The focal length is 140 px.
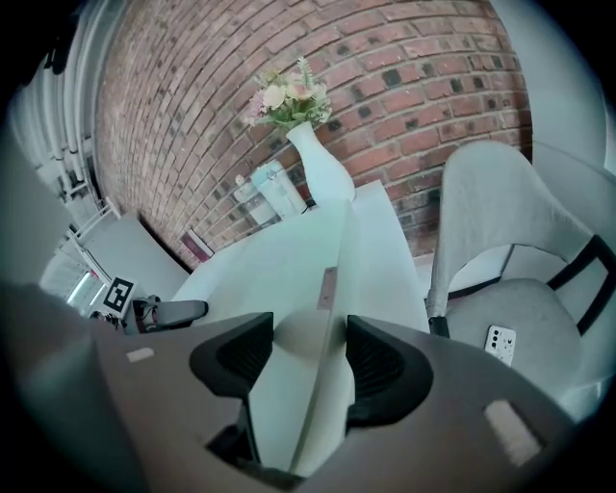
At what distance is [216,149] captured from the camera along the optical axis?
1.331 ft

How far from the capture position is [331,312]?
3.52 inches

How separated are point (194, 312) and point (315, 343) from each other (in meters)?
0.18

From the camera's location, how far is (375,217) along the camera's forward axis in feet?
0.67

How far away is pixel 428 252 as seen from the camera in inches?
19.23

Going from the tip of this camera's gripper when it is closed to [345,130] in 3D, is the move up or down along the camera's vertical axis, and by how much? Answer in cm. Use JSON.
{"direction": "up", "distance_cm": 34.4}

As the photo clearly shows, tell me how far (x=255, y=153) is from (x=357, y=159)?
0.31m

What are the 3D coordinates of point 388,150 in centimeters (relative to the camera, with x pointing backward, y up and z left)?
(-31.9, 24.6, -20.6)

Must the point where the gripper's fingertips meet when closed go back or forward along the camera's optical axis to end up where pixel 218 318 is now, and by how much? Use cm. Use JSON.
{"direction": "forward", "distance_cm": 2.3}

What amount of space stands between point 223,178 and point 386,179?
0.56 m

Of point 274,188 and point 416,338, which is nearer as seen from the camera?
point 416,338

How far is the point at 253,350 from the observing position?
2.61 inches

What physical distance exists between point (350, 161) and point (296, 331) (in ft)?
1.36

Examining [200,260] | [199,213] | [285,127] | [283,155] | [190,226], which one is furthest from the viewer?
[200,260]

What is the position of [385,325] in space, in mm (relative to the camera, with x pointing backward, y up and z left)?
(-69, -45, -41)

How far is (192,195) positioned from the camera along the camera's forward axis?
56.6 cm

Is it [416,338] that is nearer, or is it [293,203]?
[416,338]

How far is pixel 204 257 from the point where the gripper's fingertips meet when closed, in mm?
980

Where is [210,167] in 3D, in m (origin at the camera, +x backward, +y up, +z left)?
(-0.455, 0.294, 0.384)

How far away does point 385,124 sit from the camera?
27.9 centimetres

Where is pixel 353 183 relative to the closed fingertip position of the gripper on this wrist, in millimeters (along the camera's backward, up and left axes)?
(-294, 230, -135)

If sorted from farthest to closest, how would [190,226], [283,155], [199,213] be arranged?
[190,226] → [199,213] → [283,155]

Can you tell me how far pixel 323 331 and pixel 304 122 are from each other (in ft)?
1.05

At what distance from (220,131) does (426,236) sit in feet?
2.63

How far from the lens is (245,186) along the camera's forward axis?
1.238 ft

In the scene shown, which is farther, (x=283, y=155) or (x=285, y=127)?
(x=283, y=155)

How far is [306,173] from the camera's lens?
303 mm
